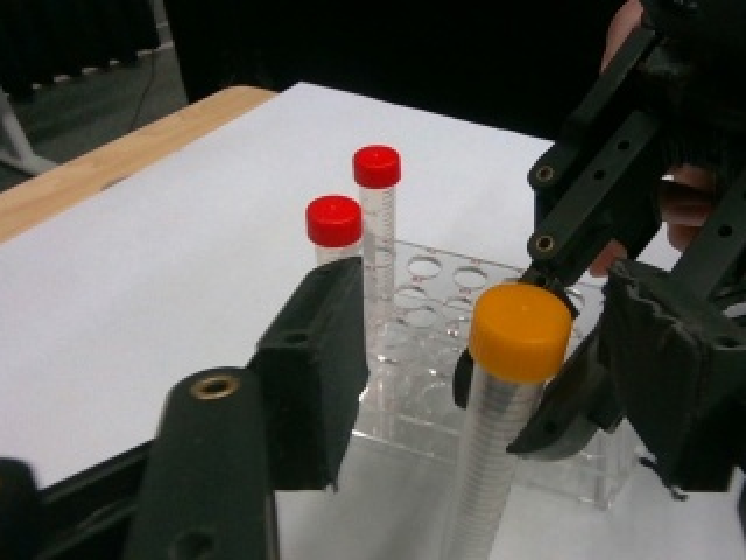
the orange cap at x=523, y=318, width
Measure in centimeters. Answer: Maybe 2.0 cm.
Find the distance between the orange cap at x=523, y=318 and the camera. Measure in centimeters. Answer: It's roughly 10.3 cm from the lens.
